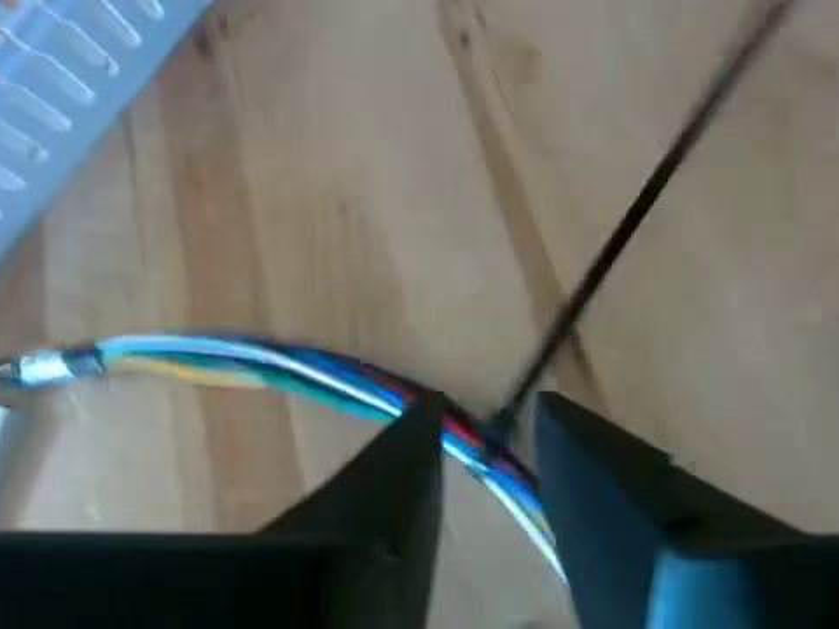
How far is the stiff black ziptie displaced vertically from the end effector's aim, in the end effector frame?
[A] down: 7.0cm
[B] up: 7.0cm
B
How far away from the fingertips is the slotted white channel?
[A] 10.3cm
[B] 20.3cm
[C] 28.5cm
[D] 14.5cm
B
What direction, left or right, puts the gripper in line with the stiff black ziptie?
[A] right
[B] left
A
